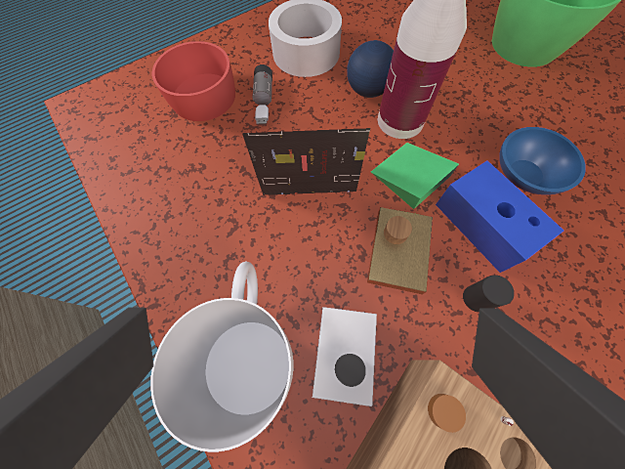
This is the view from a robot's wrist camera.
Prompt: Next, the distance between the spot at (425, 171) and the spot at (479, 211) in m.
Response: About 0.08 m.

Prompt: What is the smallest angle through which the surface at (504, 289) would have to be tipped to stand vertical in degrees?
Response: About 90°.

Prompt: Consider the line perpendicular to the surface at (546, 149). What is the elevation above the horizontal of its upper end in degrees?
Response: About 39°.

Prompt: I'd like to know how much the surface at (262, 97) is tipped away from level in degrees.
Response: About 89°.

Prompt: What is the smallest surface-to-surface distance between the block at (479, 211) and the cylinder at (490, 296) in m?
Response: About 0.03 m.

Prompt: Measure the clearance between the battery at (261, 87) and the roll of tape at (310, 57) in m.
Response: About 0.02 m.

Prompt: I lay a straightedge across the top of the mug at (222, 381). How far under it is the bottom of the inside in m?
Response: About 0.08 m.

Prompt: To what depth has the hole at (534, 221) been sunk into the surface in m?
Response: About 0.01 m.

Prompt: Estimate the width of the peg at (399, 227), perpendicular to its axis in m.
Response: About 0.03 m.

